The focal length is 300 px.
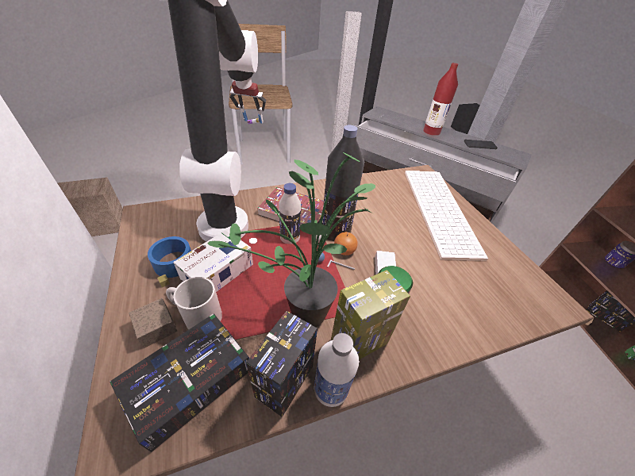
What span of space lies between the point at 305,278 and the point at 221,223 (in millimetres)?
398

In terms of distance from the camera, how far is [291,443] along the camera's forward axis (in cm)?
107.1

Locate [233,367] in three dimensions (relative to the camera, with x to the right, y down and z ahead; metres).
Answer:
(-0.147, 0.227, 0.526)

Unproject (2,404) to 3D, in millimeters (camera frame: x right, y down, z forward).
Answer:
(-533, 282, 510)

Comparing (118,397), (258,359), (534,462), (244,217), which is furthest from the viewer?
(534,462)

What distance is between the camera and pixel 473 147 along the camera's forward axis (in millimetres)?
1441

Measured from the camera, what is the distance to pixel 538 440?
3.698 ft

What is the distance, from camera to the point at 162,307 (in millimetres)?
622

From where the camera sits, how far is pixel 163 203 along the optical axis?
3.022 ft

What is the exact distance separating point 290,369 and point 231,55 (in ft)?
2.682

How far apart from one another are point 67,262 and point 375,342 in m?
0.805

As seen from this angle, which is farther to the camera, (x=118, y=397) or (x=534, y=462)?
(x=534, y=462)

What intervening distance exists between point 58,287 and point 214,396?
512mm

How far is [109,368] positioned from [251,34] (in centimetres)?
89.0

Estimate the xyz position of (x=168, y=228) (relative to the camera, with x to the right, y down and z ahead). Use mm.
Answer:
(-419, -28, 847)

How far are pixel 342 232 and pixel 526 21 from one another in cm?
178.3

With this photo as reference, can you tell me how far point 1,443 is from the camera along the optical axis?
19.39 inches

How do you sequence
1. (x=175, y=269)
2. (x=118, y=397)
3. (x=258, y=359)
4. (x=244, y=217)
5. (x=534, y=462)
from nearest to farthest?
1. (x=258, y=359)
2. (x=118, y=397)
3. (x=175, y=269)
4. (x=244, y=217)
5. (x=534, y=462)

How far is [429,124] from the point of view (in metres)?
1.489

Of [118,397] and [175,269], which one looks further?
[175,269]

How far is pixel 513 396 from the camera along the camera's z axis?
4.057ft

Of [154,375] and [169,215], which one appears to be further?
[169,215]

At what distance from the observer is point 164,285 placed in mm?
705
